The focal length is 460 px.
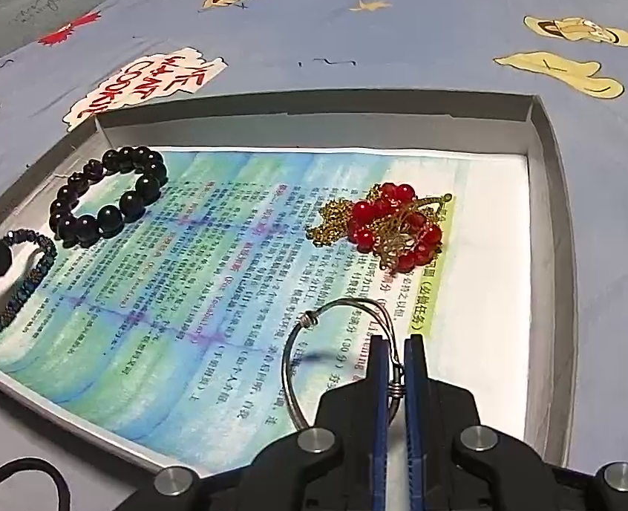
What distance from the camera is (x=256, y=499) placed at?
0.067 meters

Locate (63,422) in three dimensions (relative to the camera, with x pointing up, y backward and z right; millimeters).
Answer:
(-49, -115, -76)

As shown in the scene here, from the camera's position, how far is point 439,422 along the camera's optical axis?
85mm

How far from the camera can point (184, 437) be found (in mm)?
142

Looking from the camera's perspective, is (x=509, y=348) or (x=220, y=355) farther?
(x=220, y=355)

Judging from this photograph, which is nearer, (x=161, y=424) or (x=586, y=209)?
(x=161, y=424)

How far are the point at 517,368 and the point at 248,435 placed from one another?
0.293 ft

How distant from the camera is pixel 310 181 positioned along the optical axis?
0.231m

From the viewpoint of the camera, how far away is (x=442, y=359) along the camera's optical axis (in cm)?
14.4

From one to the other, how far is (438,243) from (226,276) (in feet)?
0.295

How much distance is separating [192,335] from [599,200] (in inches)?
7.44

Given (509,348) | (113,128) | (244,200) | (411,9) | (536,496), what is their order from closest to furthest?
(536,496) < (509,348) < (244,200) < (113,128) < (411,9)

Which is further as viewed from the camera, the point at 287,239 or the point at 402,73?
the point at 402,73

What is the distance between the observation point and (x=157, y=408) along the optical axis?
0.153 meters

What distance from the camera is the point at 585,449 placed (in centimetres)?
10.8

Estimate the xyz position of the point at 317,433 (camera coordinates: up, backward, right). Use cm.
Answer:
(-3.4, -8.3, 0.0)

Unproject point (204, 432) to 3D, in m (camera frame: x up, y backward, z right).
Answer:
(-0.059, -0.142, -0.038)

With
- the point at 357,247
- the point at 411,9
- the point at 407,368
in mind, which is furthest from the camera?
the point at 411,9

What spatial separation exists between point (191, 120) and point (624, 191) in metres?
0.251

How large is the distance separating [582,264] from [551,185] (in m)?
0.035

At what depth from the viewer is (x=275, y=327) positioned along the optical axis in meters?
0.171

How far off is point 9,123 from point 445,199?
1.520 feet

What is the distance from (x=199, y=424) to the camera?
0.476ft
